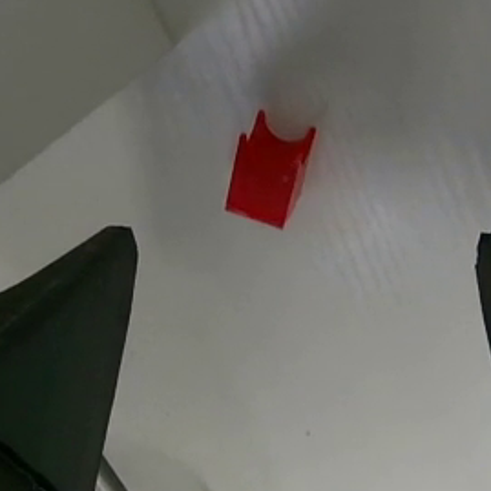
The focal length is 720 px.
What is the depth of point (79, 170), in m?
0.208
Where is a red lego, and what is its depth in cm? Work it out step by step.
Location: (271, 163)
Opposite edges: (252, 217), (278, 137)
Span in the image = √((278 - 252)² + (217 - 137)²) = 84 px
True span ≈ 2.1 cm
Distance = focal length × true span / span in the image = 720 × 2.1 / 84 = 18.0 cm
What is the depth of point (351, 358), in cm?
21.5
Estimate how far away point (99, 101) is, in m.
0.149
